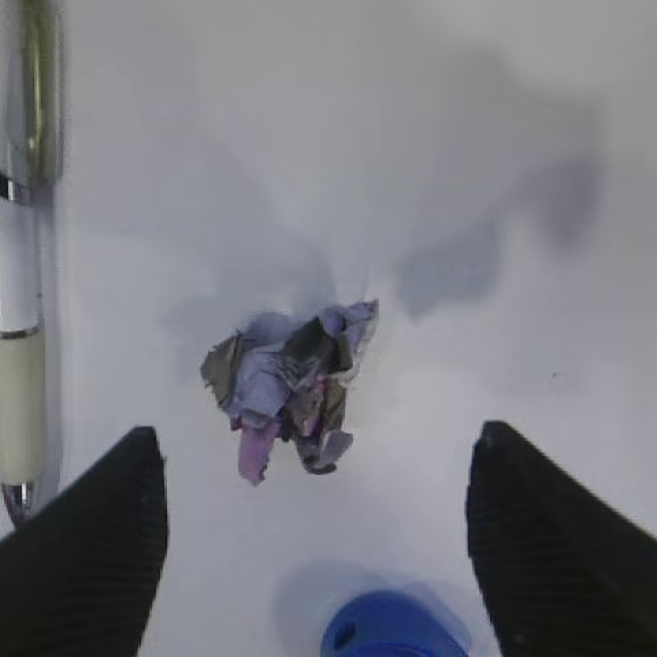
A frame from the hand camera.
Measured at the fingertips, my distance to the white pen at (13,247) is 3.5 inches.
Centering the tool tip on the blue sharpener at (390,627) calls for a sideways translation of 0.8 inches to the right.
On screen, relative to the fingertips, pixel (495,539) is lower.
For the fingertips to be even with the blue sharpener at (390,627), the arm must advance 1.0 inches.
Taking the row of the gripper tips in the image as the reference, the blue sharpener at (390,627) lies below it.
